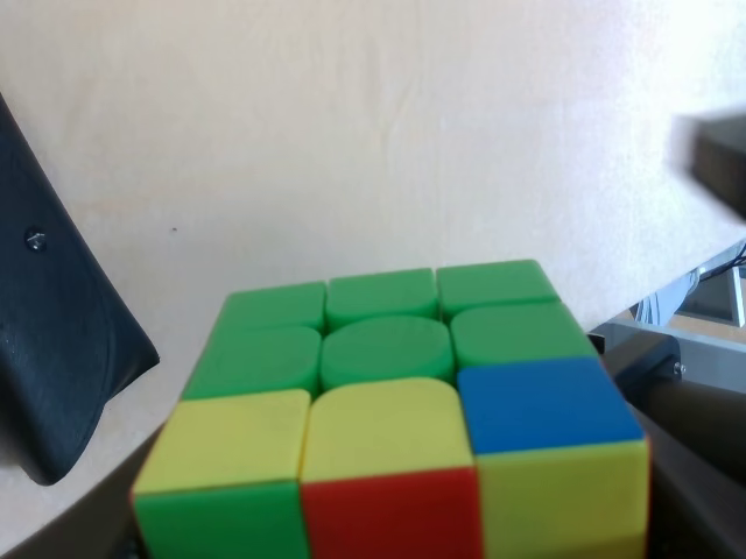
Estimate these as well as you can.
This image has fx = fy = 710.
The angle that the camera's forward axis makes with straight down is 40 deg.
